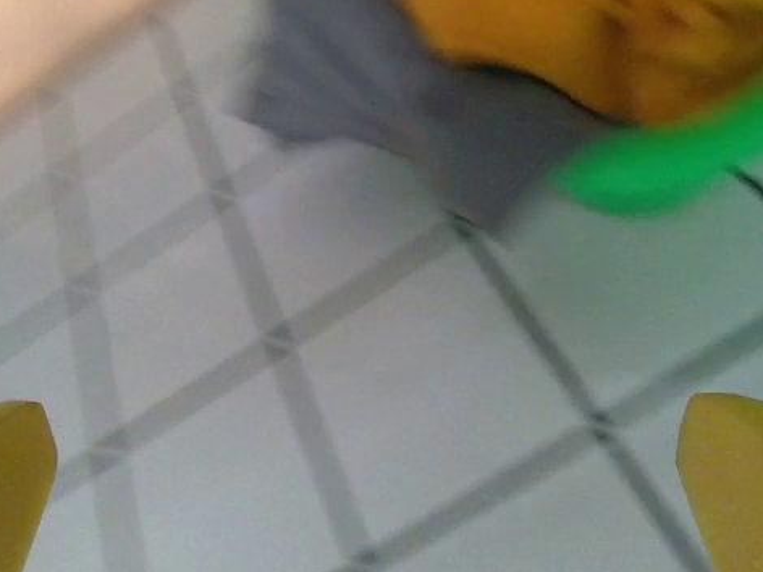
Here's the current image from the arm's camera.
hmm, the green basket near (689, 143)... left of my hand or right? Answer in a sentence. The answer is right.
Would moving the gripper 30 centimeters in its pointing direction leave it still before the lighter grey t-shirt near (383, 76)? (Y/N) N
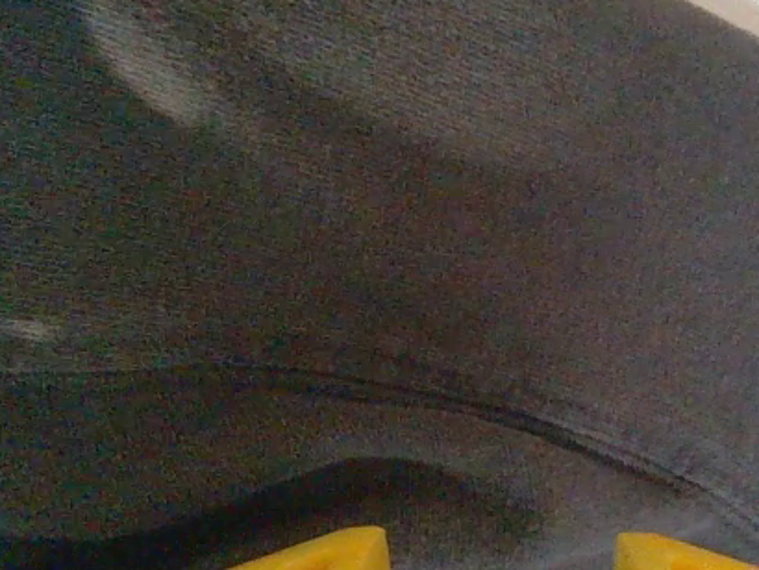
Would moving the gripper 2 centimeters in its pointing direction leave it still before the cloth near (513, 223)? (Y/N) Y
